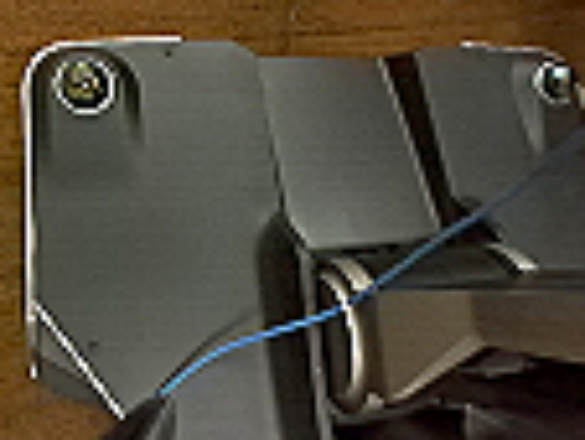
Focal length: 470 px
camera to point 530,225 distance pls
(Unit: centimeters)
55.5 centimeters.

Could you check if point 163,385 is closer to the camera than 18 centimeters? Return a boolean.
False

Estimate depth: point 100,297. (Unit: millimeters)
379 millimeters.

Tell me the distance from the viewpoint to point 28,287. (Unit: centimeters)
36.6 centimeters.

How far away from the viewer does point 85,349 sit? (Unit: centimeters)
36.5 centimeters.

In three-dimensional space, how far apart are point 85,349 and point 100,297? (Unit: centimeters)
4.3 centimeters.

